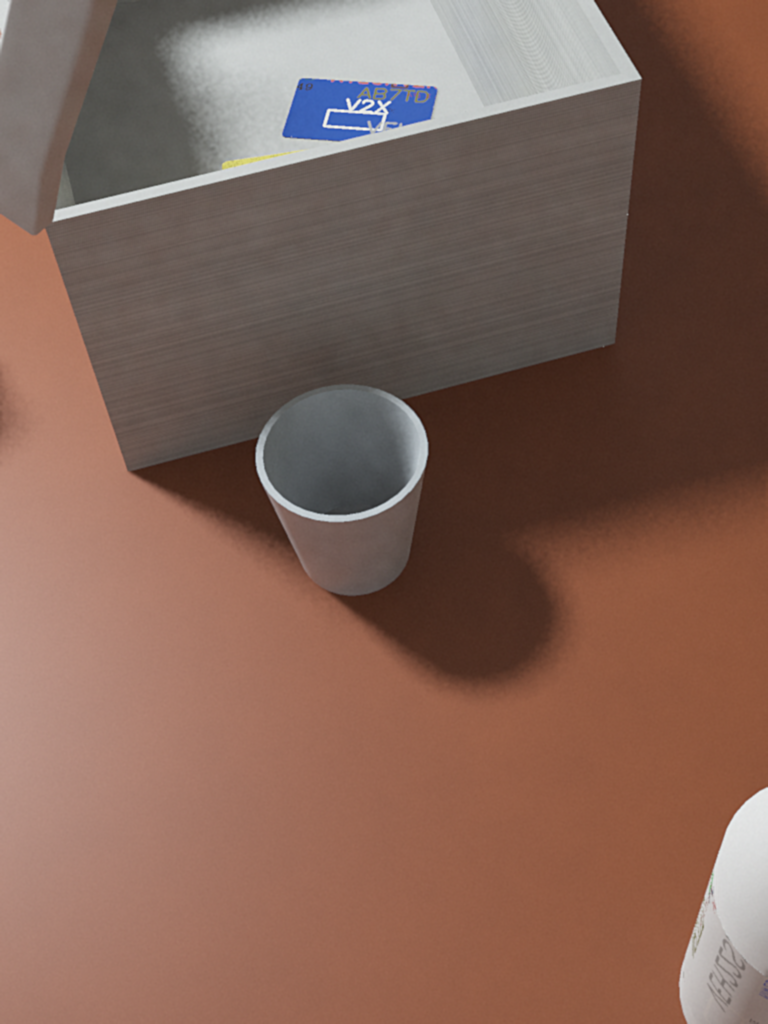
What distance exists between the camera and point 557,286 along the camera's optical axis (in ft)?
2.369

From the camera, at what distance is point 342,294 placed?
68.4 centimetres

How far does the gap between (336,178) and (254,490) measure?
0.564ft

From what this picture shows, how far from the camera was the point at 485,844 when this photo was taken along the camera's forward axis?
617mm

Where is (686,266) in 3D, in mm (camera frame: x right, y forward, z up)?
(164, 799, 133)

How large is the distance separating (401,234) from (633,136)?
0.367ft

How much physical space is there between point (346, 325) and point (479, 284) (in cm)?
6.7

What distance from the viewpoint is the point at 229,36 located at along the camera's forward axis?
932 mm

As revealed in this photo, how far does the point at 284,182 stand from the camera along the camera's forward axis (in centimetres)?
62.1

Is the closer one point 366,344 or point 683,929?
point 683,929

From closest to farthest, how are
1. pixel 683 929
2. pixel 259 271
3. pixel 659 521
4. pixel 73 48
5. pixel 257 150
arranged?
pixel 73 48
pixel 683 929
pixel 259 271
pixel 659 521
pixel 257 150

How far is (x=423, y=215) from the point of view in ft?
2.162

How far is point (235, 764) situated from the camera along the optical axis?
64.5cm

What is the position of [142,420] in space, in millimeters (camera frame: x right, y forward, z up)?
(-117, 714, 44)

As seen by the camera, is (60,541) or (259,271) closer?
(259,271)

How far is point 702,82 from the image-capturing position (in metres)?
0.884

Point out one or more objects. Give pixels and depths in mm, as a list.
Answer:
- card (354, 108): 884 mm

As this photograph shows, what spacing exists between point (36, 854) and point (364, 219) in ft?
1.013
